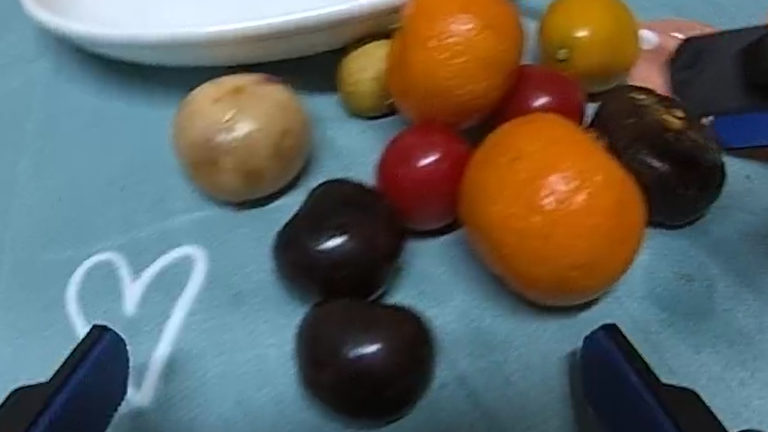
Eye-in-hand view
Reading the picture as a north-up map, is the dark mangosteen further south than the yellow fruit at (587, 34)? yes
If a sheet were pulled sideways across the picture so it covered the yellow fruit at (587, 34) before the tan fruit at (242, 135), which side would it come from, right or left? right
If a robot told to pick up whichever of the tan fruit at (242, 135) or the yellow fruit at (587, 34) is on the left grabbed the wrong one, which did it grab? the yellow fruit
Suppose the dark mangosteen gets nudged to the right in the picture; would it end up more centred? no
